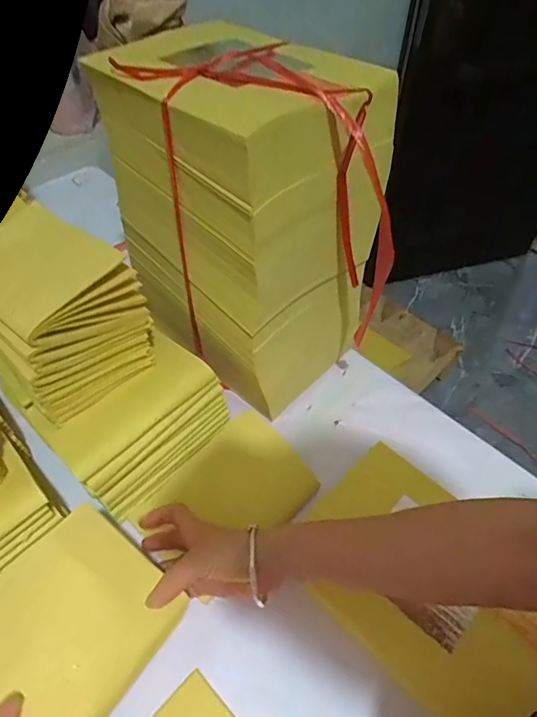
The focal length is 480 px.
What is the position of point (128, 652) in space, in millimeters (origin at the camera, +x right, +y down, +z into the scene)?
(-104, 217, 357)

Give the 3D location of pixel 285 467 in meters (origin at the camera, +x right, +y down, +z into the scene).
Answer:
(0.018, 0.109, 0.485)

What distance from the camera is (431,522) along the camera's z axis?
1.124ft

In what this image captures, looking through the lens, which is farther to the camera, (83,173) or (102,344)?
(83,173)

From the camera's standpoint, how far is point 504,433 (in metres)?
1.65

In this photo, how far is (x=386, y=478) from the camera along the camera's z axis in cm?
54.5

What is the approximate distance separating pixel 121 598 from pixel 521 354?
1892 mm

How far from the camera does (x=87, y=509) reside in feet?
1.30

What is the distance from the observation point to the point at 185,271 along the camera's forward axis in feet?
1.59

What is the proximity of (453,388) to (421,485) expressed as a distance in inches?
50.01

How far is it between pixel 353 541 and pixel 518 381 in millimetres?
1665

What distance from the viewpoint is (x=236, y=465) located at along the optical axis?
0.48 metres

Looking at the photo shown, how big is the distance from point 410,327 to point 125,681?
152.9cm

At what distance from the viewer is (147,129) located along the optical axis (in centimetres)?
40.3

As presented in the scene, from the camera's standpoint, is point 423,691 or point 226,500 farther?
point 226,500

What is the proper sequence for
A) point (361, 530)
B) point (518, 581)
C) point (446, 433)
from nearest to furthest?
point (518, 581) < point (361, 530) < point (446, 433)

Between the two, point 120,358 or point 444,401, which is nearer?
point 120,358

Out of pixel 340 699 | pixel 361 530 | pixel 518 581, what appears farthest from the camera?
pixel 340 699

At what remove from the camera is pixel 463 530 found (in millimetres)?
331

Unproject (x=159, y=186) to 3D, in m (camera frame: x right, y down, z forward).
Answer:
(-0.099, -0.157, 0.441)

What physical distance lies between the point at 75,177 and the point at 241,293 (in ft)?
2.04

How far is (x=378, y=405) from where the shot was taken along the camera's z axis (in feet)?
1.92

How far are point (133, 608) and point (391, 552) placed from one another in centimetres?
20.1
